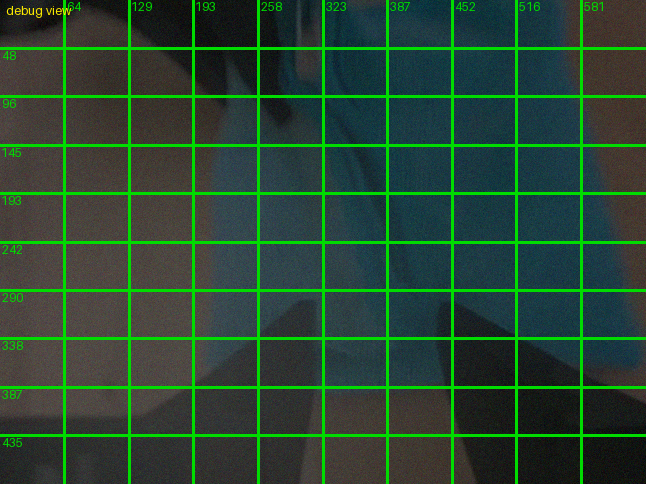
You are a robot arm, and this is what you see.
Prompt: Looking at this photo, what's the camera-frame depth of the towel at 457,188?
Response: 14.7 centimeters

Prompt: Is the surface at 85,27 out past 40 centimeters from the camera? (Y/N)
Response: N

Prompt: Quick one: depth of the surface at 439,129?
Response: 15.4 centimeters

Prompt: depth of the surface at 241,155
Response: 15.9 centimeters

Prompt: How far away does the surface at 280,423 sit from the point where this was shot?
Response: 6.7 centimeters

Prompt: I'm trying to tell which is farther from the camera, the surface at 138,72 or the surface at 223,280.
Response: the surface at 138,72

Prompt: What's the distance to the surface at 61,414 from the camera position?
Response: 15.6 centimeters

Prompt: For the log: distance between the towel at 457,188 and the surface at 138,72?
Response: 15.4 centimeters

